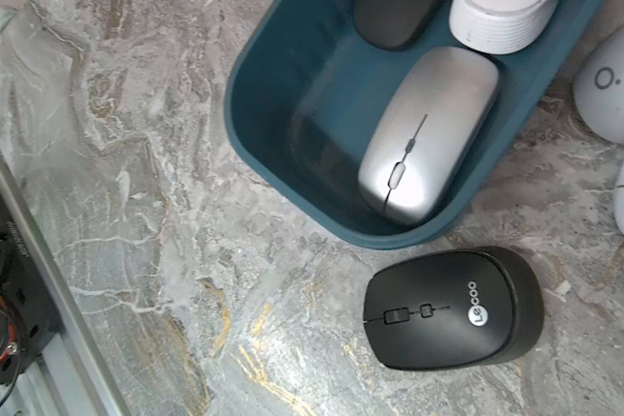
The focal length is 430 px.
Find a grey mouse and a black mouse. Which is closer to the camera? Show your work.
Grey mouse: at (439, 105), depth ≈ 26.0 cm
Black mouse: at (452, 305), depth ≈ 22.7 cm
Depths: 22.7 < 26.0
Closer: black mouse
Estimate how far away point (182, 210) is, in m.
0.340
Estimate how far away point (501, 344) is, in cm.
21.7
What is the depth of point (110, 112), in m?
0.396
